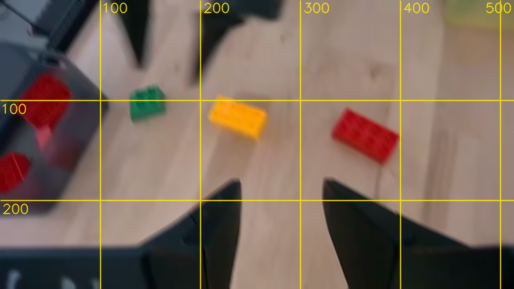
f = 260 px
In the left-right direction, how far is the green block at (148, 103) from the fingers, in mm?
Left: 152 mm
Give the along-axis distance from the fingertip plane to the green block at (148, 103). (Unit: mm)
233 mm
